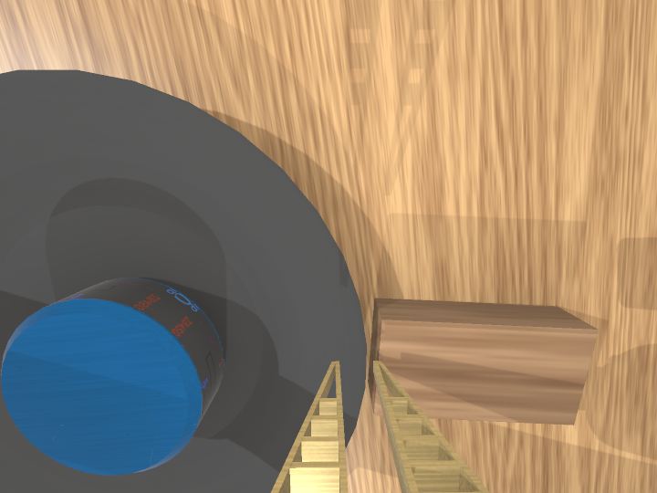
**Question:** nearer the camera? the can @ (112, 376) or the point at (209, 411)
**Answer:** The can @ (112, 376)

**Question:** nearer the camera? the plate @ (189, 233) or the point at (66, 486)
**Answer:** The plate @ (189, 233)

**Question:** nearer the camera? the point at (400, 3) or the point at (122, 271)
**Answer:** The point at (400, 3)

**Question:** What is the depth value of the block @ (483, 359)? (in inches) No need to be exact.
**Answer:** Around 5 inches

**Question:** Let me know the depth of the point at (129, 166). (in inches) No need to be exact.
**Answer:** Around 5 inches

